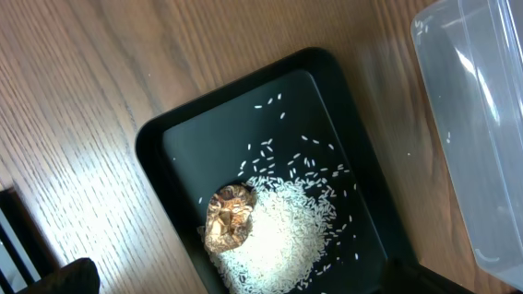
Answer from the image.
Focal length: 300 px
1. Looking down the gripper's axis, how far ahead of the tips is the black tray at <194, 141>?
19.5 centimetres
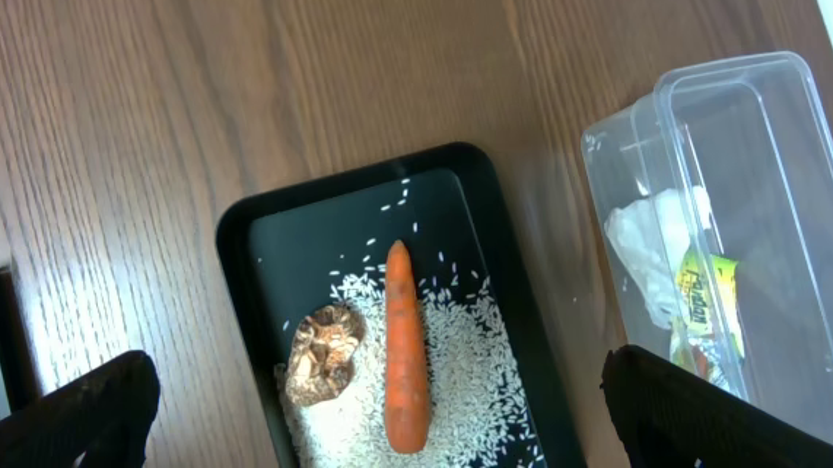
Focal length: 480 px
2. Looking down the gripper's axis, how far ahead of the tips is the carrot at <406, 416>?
14.0 centimetres
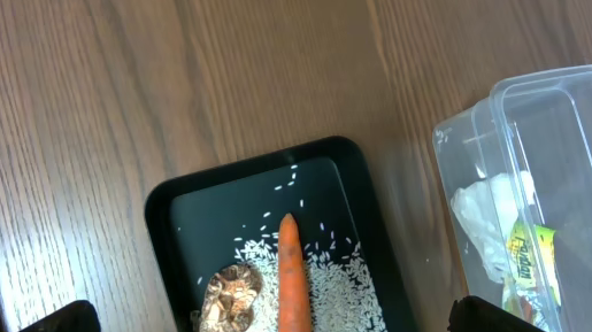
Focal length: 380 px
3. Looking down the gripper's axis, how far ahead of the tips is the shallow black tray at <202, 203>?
21.3 centimetres
